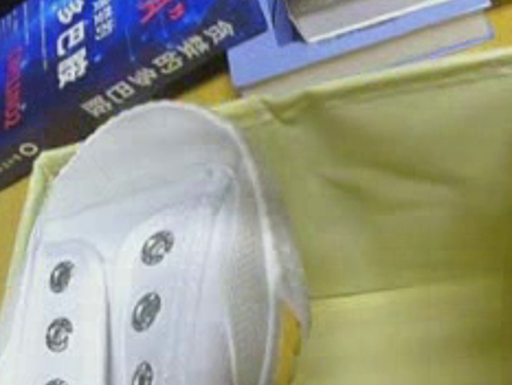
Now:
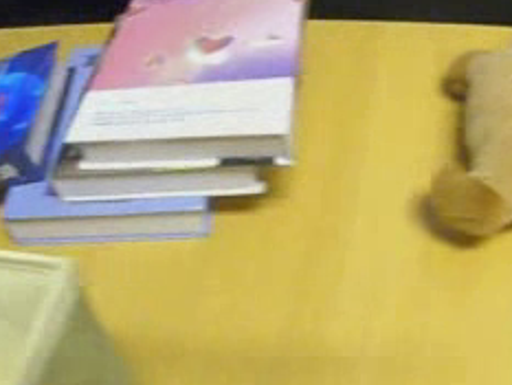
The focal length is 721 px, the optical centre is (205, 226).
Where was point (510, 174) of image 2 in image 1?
out of view
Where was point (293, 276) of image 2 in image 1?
out of view
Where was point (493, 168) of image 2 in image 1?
out of view
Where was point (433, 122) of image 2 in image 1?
out of view
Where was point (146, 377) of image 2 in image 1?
out of view
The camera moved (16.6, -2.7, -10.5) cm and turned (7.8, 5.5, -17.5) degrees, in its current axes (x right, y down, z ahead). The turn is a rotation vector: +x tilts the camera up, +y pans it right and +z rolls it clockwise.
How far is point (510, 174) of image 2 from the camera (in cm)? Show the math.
In image 1: out of view, so can't triangulate
Estimated depth ≈ 45.2 cm
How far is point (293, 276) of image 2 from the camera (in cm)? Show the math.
In image 1: out of view, so can't triangulate
Estimated depth ≈ 50.2 cm
